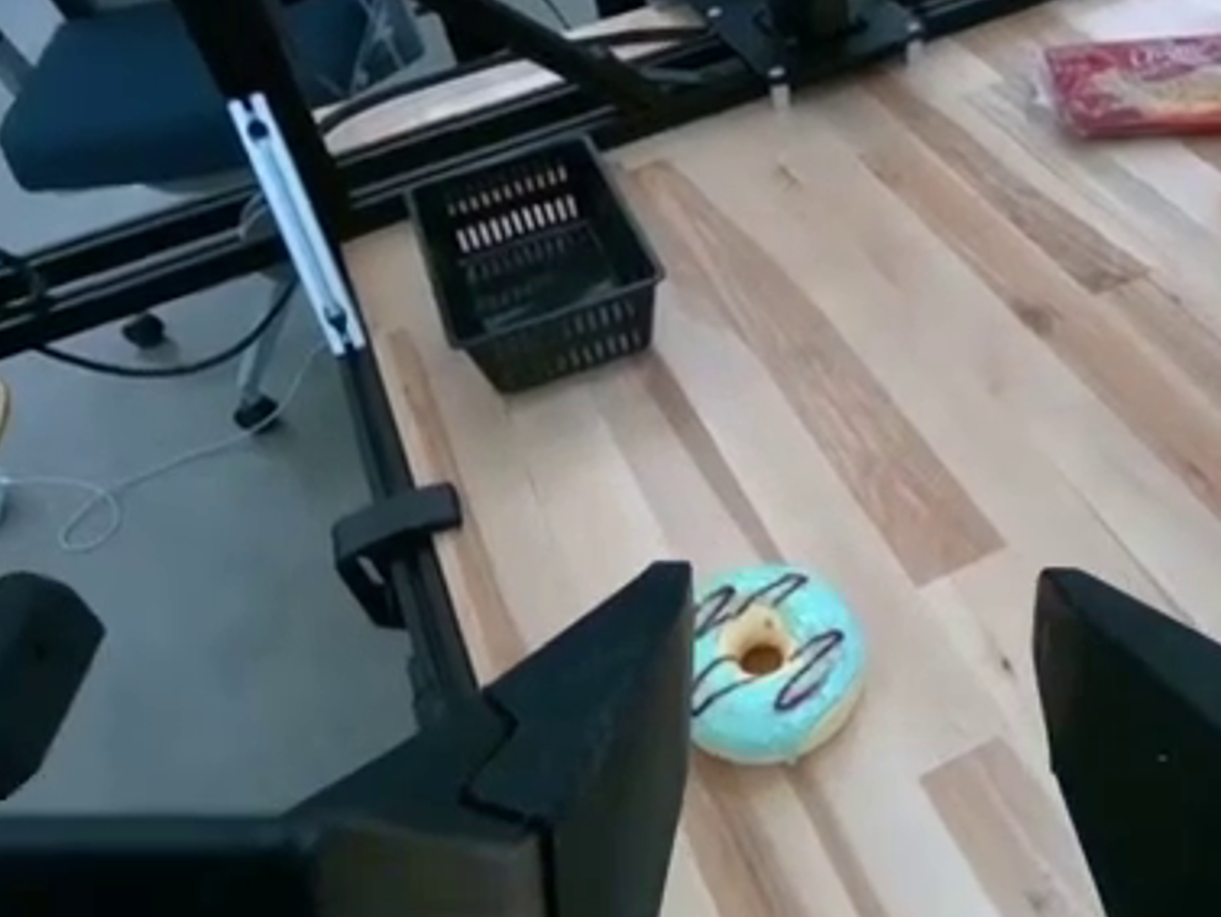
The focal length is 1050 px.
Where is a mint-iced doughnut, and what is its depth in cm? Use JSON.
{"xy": [778, 636], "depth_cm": 41.5}
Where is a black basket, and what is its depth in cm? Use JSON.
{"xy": [532, 241], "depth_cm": 64.3}
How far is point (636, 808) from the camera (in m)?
0.080
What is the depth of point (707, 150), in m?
0.707
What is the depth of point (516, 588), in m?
0.478
